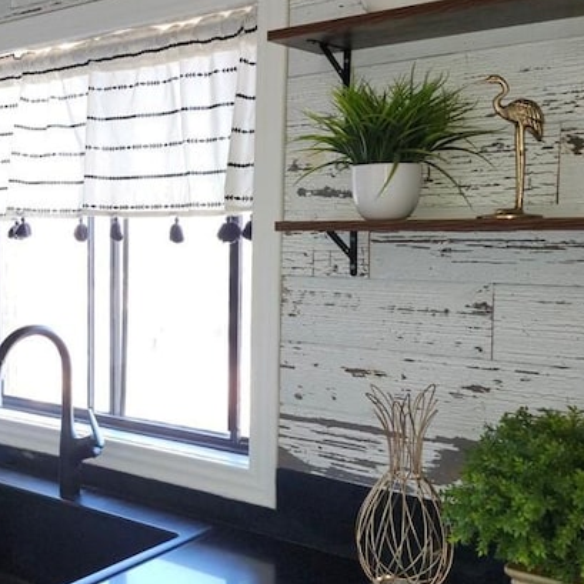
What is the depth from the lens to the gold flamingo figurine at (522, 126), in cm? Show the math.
Opposite edges: (501, 76), (511, 219)
Physical size across the view ~ 22.4 cm
Apparent size = sqrt((511 - 501)**2 + (219 - 76)**2) = 143 px
Focal length ~ 850 px
Distance from the camera = focal length * physical size / apparent size = 850 * 22.4 / 143 = 133.1 cm
